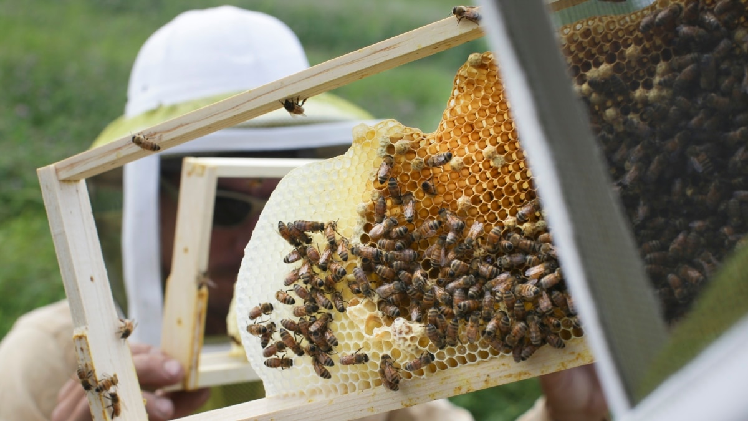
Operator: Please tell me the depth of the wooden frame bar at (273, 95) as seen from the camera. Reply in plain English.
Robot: 35.5 centimetres from the camera.
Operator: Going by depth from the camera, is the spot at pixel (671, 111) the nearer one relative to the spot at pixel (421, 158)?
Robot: Yep.
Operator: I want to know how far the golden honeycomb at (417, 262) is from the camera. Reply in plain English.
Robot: Estimated at 35.8 centimetres.
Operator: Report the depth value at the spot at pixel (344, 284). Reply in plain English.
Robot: Roughly 37.3 centimetres from the viewpoint.
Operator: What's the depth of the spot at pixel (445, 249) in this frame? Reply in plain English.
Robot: 35.1 centimetres.
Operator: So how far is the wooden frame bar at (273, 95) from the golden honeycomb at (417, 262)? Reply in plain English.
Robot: It comes to 10.9 centimetres.
